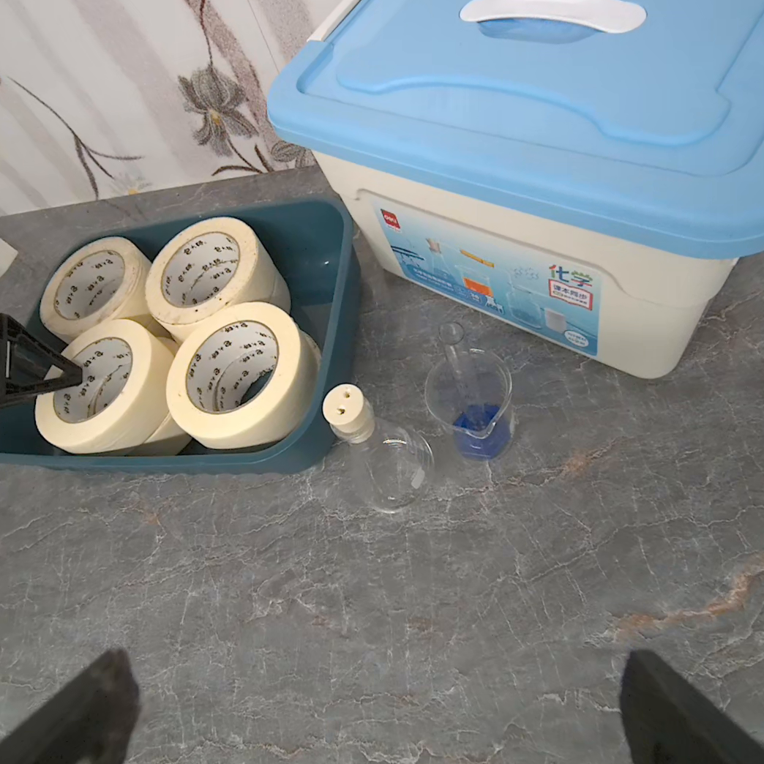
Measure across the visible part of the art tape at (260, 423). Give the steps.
True span ≈ 11.5 cm
Opposite edges: (189, 435), (298, 326)
Span in pixels = sqrt((298 - 189)^2 + (435 - 326)^2) = 154 px
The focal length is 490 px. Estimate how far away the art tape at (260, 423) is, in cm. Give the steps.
Distance = focal length * true span / span in pixels = 490 * 11.5 / 154 = 36.6 cm
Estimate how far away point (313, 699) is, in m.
0.34
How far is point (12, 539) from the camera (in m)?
0.49
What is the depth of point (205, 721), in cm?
35.6
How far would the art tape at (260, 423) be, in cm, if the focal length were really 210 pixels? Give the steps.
Distance = focal length * true span / span in pixels = 210 * 11.5 / 154 = 15.7 cm
